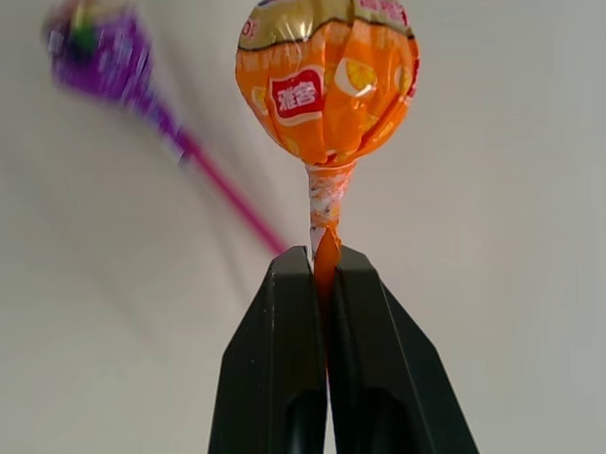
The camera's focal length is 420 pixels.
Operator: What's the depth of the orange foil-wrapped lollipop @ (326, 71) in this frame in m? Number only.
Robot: 0.079
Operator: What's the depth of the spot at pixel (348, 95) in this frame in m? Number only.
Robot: 0.080
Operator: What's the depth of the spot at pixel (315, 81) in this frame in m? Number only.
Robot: 0.080
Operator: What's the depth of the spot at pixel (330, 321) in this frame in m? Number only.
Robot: 0.077
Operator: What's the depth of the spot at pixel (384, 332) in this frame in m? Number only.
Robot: 0.067
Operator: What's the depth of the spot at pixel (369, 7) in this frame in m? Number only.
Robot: 0.080
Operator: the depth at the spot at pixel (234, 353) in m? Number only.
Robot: 0.065
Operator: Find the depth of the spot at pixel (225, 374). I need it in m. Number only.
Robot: 0.063
